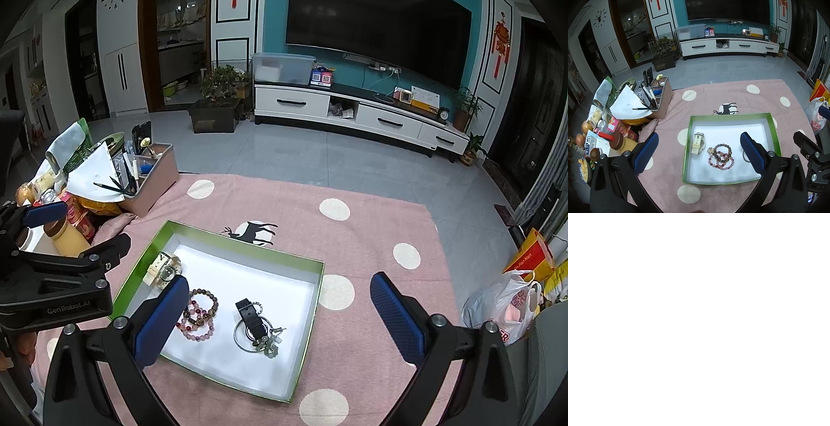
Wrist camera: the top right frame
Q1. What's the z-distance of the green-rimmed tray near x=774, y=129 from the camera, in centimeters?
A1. 24.2 cm

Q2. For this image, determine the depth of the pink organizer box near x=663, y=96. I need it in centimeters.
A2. 39.8 cm

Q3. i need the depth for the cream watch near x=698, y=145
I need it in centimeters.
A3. 26.6 cm

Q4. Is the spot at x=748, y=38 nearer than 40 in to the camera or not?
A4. no

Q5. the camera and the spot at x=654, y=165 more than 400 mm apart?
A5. no

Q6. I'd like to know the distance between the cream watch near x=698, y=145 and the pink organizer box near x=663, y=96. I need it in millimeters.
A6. 245 mm

